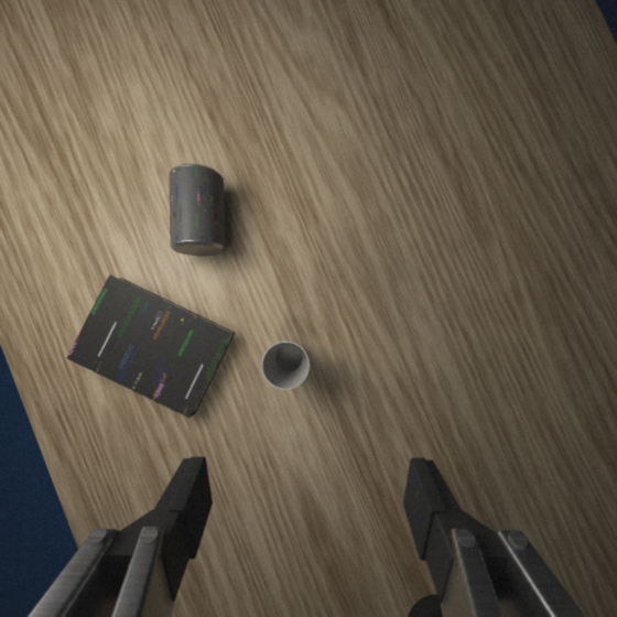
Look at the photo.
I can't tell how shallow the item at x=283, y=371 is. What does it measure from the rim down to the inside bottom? 8 cm
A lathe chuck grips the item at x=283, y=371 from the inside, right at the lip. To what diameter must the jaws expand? 6 cm
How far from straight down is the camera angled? 3 degrees
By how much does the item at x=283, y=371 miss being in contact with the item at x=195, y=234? 16 cm
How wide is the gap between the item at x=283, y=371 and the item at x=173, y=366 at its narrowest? 7 cm
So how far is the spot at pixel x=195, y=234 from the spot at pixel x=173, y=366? 19 cm
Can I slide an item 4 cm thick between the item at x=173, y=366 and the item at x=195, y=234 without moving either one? yes
